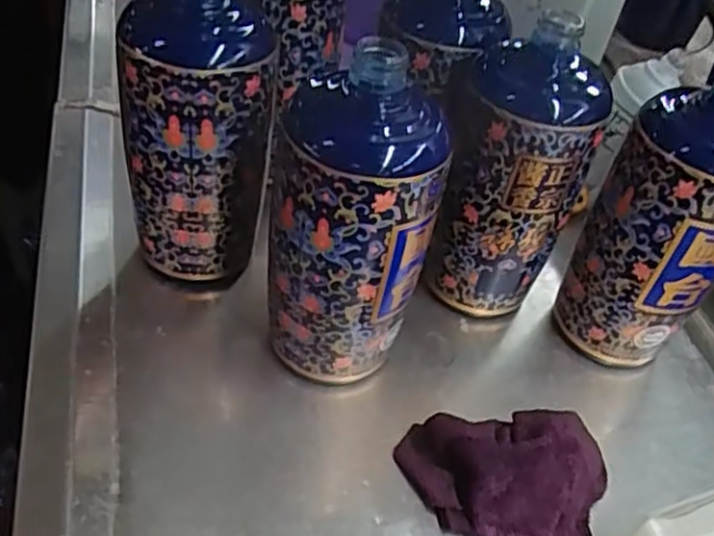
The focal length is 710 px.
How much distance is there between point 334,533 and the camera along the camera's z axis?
1.144 feet

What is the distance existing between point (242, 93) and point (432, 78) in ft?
0.40

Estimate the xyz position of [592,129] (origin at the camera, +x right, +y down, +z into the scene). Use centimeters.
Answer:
(12.4, -7.3, 37.5)

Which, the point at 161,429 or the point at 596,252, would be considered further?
the point at 596,252

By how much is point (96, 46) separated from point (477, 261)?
1.520ft

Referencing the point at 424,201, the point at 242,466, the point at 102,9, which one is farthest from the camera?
the point at 102,9

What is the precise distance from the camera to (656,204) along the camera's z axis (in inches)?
14.74

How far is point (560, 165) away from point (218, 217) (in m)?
0.20

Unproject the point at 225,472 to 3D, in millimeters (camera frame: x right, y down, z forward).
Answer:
(-67, 105, 362)

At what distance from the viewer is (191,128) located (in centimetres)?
36.8

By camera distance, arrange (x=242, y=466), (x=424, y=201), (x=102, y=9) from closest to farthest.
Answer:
(x=424, y=201) < (x=242, y=466) < (x=102, y=9)

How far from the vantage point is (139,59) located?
0.36 metres

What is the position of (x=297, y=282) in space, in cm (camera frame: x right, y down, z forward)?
(-3.0, 0.7, 36.1)

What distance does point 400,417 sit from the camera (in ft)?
1.33

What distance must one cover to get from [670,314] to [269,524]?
0.26 meters

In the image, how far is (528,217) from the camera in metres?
0.41

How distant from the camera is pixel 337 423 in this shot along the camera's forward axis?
1.304 feet

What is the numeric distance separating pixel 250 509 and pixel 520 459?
136mm

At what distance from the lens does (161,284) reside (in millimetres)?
453

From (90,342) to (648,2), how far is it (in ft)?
2.11

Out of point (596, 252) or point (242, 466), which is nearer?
point (242, 466)

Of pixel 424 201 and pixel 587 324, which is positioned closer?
pixel 424 201

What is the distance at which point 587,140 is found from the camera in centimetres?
37.9
